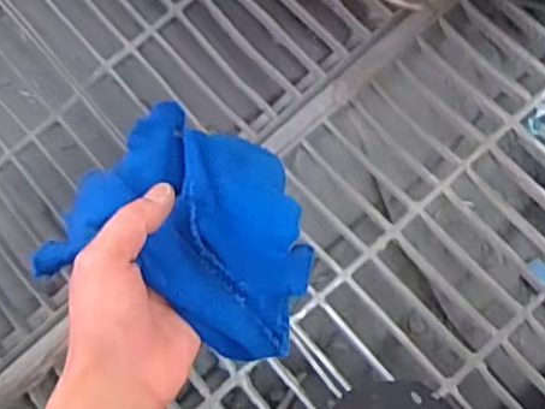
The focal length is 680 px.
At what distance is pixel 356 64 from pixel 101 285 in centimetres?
62.4

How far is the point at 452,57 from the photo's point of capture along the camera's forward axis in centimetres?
91.3

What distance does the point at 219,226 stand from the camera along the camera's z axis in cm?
39.6

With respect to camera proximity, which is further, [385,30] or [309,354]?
[385,30]

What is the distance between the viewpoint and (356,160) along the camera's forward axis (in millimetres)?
905

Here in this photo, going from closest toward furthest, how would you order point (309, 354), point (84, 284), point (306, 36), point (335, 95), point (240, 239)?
1. point (84, 284)
2. point (240, 239)
3. point (309, 354)
4. point (335, 95)
5. point (306, 36)

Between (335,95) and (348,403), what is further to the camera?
(335,95)

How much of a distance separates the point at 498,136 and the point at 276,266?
0.542 meters

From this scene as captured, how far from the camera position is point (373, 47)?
0.900 m

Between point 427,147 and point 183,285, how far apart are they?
1.935 ft

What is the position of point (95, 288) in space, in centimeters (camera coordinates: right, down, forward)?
(-8.9, 4.2, 34.9)

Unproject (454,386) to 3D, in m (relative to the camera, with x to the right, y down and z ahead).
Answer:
(0.208, 0.208, 0.772)

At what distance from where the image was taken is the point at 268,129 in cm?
91.9

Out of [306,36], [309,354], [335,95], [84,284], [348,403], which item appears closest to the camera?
[84,284]

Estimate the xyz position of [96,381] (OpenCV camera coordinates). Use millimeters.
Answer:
(-88, 89, 346)

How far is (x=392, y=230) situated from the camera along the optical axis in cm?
83.7

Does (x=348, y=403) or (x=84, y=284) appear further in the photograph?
(x=348, y=403)

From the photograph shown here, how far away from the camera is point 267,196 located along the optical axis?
40.7 cm

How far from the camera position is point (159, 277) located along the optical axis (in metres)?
0.388

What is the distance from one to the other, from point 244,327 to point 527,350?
0.693 meters

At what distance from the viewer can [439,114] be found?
921 millimetres

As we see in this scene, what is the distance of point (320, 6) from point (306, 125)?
200 millimetres

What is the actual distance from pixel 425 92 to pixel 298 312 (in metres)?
0.347
